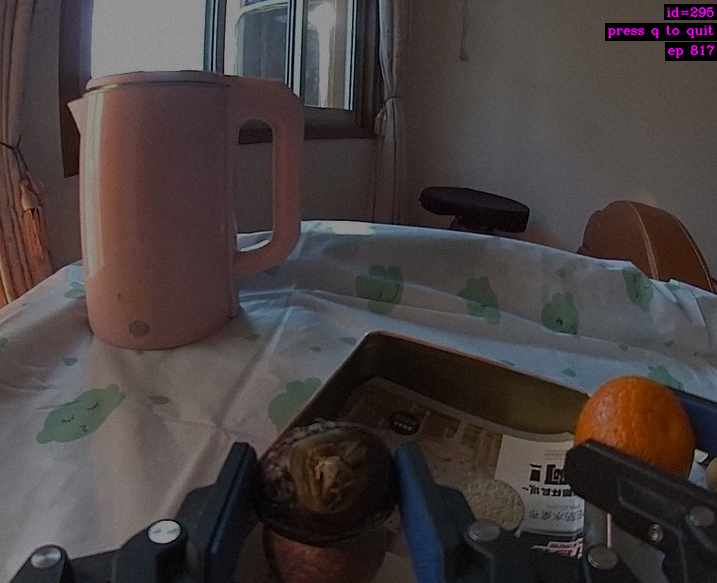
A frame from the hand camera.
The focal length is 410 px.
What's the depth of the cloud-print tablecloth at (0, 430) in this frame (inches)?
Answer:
7.0 inches
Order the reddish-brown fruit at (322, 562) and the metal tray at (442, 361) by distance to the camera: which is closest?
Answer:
the reddish-brown fruit
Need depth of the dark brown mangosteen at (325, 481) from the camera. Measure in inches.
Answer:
3.6 inches
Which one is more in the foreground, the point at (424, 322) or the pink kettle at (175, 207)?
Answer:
the pink kettle at (175, 207)
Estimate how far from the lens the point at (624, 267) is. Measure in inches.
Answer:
16.2 inches
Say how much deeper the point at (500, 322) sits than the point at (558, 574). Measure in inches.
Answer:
11.5 inches
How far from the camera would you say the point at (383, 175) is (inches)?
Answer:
90.4 inches
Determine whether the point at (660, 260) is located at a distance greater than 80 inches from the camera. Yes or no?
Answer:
no
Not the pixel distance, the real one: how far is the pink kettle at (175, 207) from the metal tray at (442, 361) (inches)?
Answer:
8.4 inches
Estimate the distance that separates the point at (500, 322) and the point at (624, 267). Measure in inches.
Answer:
8.1 inches
